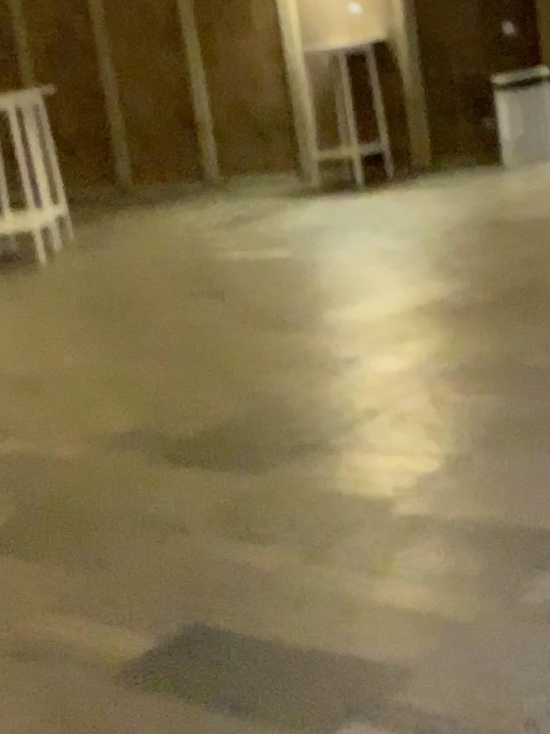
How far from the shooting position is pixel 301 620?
3.06 metres

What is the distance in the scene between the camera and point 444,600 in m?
3.06

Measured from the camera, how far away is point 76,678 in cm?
294

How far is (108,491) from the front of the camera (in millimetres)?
4153

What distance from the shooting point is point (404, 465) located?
13.3ft

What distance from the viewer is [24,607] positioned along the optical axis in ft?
11.0
